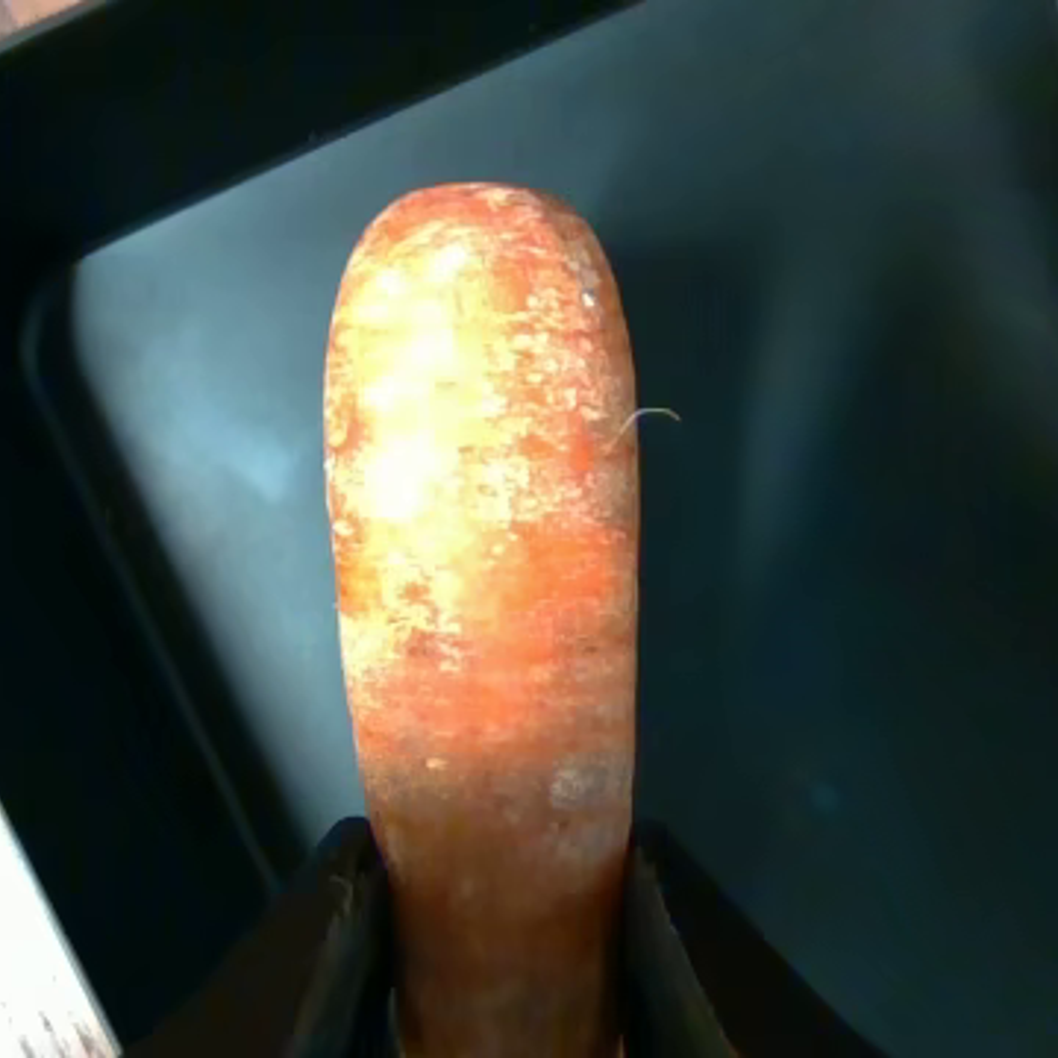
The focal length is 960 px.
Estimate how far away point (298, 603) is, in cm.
14.7
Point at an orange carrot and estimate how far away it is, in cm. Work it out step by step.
Pixel: (483, 501)
Edge pixels: (339, 620), (636, 620)
Span in pixels = 636 - 339 = 297 px
Real span ~ 2.5 cm
Depth = focal length * real span / span in pixels = 960 * 2.5 / 297 = 8.1 cm
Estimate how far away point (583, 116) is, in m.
0.141
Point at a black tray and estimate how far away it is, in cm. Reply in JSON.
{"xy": [953, 589], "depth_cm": 14.7}
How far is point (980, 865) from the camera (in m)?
0.151
